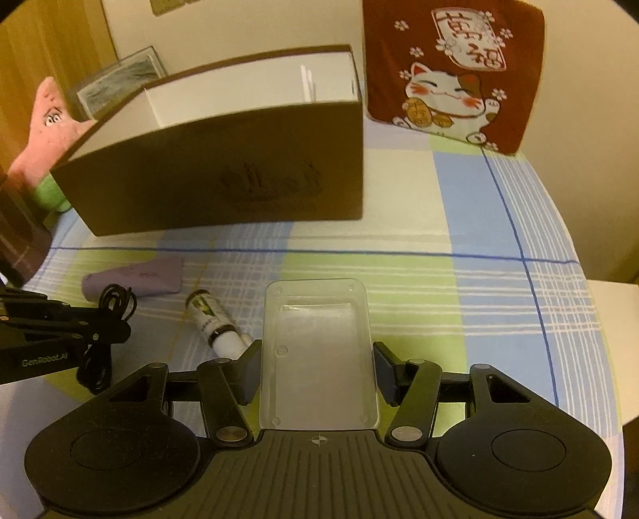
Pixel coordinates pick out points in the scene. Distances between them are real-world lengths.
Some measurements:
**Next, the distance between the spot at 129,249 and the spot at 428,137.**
403 mm

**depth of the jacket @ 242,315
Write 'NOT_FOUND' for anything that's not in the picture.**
NOT_FOUND

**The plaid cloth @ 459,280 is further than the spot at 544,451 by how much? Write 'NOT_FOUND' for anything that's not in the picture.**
184 mm

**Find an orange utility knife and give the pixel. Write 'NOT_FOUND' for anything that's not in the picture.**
NOT_FOUND

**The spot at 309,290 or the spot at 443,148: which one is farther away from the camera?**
The spot at 443,148

